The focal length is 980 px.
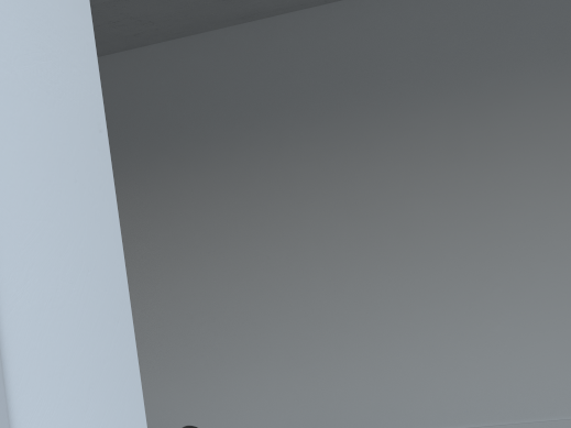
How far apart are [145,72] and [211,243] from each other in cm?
139

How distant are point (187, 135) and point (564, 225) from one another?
2.71 m

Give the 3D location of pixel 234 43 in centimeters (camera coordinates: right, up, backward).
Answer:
(-37, 124, -711)

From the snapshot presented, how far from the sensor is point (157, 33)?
23.0 ft

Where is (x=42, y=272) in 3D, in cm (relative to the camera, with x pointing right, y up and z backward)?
(-28, -7, -112)

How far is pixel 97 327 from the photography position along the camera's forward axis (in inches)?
48.6

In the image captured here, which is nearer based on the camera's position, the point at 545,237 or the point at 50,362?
the point at 50,362

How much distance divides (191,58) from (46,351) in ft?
20.5

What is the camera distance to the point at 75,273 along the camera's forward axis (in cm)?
120

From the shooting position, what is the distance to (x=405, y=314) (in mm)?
6748

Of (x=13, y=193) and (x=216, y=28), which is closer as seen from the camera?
(x=13, y=193)

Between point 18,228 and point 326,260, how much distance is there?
5854 millimetres

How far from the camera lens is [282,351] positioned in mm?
6970

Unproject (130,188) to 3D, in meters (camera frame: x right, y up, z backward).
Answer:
(-1.17, 0.19, -7.30)

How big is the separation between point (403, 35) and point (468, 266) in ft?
5.38

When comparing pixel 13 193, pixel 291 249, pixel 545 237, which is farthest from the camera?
pixel 291 249

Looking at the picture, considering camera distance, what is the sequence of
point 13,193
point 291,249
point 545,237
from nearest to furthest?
point 13,193
point 545,237
point 291,249

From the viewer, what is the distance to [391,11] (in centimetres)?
682

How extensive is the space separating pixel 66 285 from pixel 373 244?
225 inches

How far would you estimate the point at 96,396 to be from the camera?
120 centimetres

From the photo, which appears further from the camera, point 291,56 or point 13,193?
point 291,56

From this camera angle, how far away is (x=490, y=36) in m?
6.65

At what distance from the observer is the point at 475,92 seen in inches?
262
